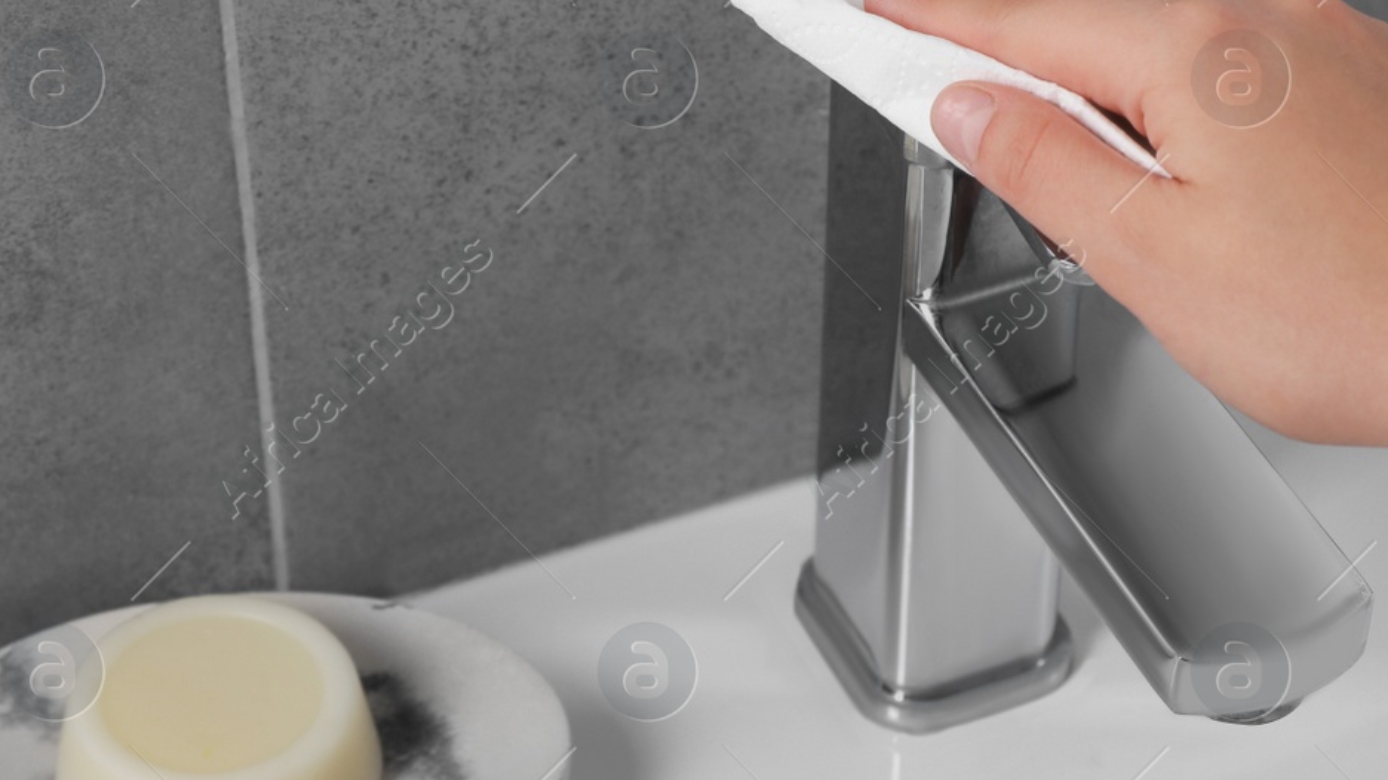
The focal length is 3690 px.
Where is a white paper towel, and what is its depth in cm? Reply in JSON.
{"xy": [912, 58], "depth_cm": 64.0}
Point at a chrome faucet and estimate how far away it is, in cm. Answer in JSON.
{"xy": [1031, 473], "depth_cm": 68.8}
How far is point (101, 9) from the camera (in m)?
0.688
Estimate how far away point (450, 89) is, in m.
0.733
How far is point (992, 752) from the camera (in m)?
0.782
